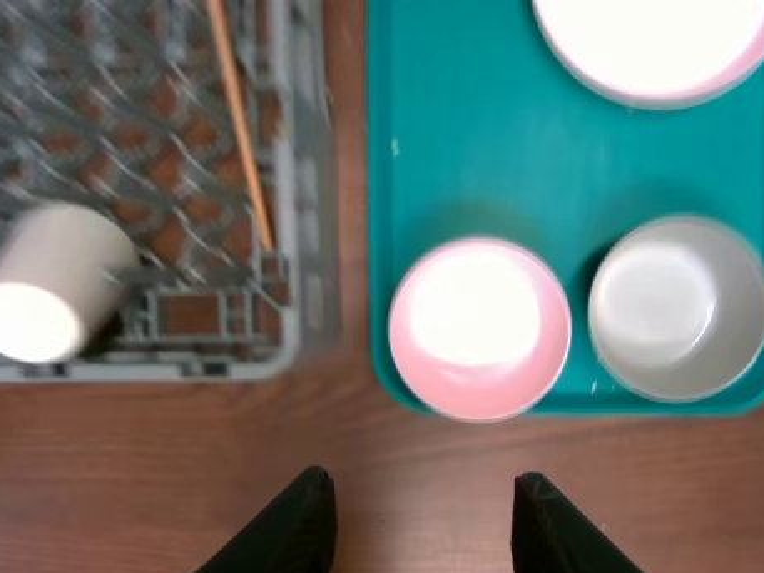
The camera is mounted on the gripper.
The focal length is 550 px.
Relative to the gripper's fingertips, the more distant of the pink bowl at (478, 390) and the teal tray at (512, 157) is the teal tray.
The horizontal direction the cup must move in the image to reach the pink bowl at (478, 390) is right.
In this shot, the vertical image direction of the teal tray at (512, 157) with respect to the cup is up.
